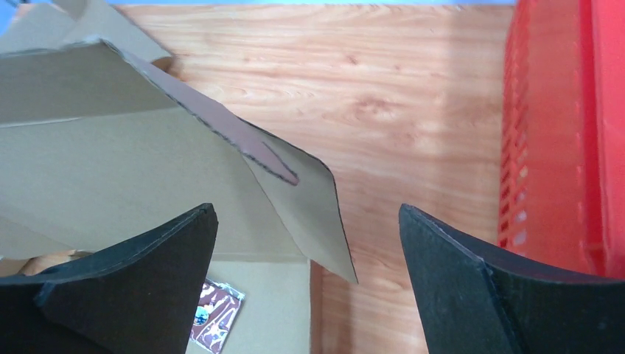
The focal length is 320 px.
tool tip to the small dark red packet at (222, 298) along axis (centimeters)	3.6
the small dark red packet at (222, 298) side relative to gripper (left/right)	left
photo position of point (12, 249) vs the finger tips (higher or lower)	lower
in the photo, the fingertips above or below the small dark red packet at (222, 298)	above
